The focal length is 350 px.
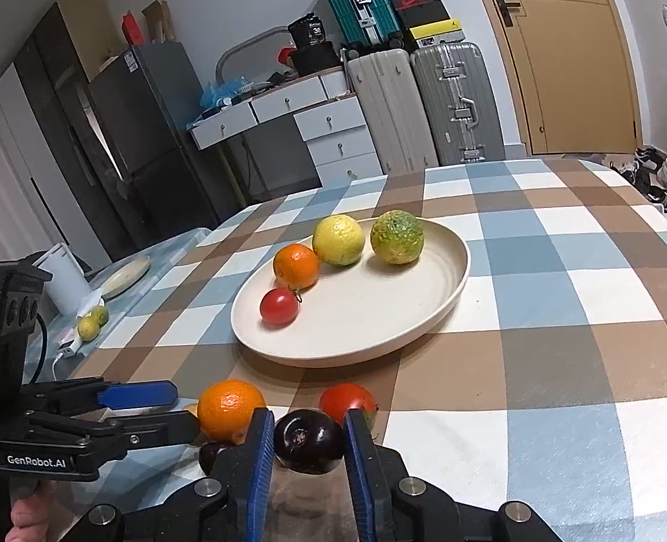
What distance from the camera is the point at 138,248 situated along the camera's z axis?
2640 mm

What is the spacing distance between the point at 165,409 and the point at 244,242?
0.322m

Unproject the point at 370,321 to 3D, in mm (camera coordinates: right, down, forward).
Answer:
(27, 37, 255)

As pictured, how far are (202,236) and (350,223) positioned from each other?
0.875 meters

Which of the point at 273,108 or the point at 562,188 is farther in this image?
the point at 273,108

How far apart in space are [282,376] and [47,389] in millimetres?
176

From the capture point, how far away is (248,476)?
75mm

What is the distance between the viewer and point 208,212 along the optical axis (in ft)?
7.161

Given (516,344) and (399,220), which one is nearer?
(516,344)

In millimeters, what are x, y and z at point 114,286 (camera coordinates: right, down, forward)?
(-622, 20, 864)

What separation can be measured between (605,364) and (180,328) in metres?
0.382

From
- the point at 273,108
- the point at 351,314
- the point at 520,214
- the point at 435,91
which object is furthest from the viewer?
the point at 273,108

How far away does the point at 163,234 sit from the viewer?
2399 millimetres

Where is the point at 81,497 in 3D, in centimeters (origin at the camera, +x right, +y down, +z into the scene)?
(-19.4, 16.5, 17.4)

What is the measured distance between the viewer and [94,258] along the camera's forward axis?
2830mm

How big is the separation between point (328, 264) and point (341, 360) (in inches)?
6.39

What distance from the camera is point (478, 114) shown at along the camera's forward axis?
1518 millimetres

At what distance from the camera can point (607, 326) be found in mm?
179

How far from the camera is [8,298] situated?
125 millimetres

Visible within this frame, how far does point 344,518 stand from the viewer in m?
0.134

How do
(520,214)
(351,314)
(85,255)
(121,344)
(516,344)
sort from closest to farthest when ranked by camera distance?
(516,344) < (351,314) < (520,214) < (121,344) < (85,255)

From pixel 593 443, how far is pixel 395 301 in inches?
6.97
